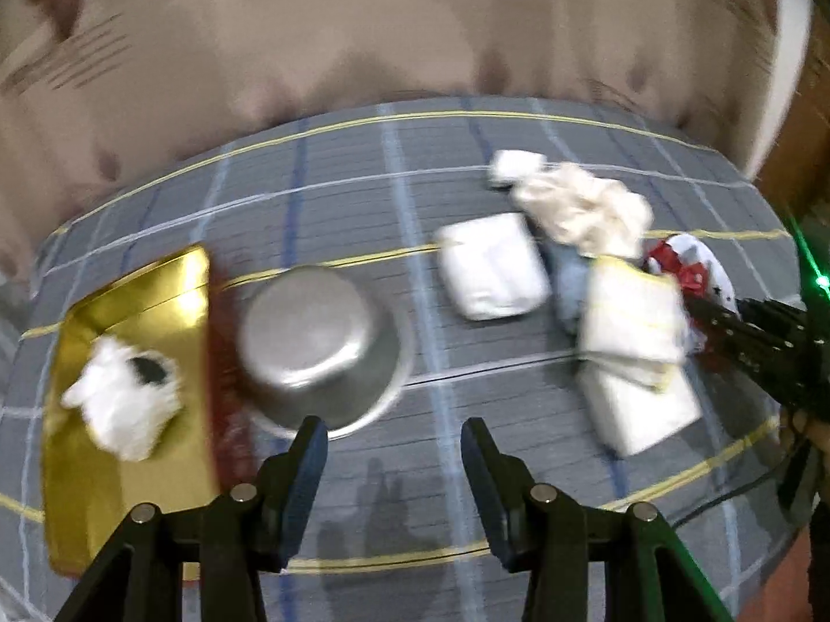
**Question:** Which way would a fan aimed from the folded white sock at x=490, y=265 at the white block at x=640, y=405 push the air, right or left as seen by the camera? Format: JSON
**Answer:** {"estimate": "right"}

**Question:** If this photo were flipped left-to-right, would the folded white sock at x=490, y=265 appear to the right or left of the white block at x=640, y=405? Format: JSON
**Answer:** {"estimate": "right"}

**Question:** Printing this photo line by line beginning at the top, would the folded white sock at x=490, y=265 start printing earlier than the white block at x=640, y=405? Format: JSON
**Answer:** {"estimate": "yes"}

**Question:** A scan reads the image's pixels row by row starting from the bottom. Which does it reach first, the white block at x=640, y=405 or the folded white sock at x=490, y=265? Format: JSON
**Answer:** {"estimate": "the white block"}

